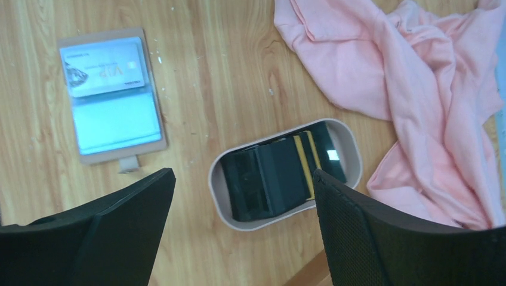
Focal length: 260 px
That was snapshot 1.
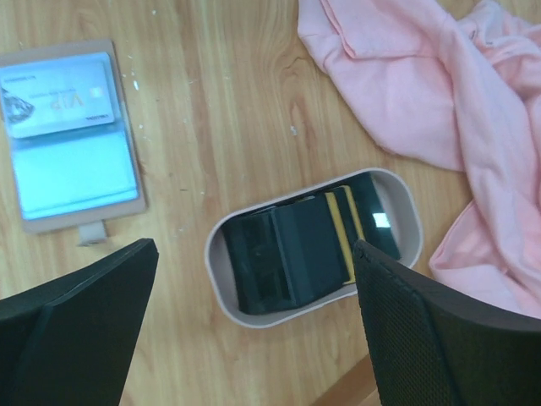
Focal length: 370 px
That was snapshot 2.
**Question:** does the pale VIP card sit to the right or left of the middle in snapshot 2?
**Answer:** Left

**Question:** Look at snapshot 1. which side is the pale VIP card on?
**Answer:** Left

